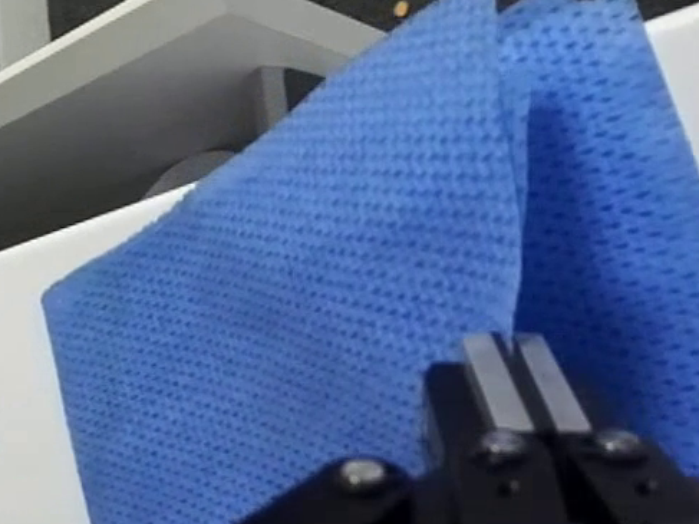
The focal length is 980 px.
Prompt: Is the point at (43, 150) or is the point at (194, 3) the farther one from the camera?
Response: point at (43, 150)

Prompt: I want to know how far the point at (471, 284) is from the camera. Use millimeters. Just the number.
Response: 182

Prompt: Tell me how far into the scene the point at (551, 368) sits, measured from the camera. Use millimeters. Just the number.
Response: 154

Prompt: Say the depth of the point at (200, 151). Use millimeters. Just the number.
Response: 557

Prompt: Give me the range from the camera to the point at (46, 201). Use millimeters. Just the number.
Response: 617

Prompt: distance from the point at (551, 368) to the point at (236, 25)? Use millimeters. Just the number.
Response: 276

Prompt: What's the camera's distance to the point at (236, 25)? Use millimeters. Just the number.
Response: 394

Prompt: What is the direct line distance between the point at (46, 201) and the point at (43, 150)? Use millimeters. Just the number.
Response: 109

